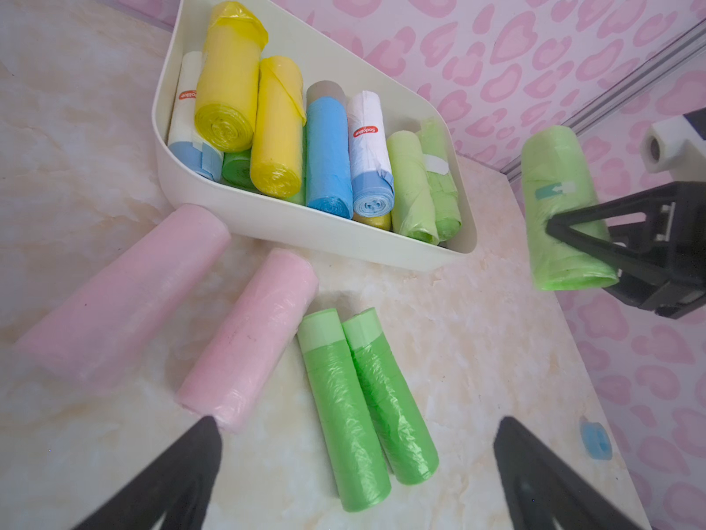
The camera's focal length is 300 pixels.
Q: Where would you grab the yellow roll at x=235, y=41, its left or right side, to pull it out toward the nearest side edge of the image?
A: Left.
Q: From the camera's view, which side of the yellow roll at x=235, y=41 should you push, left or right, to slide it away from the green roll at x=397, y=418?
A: Right.
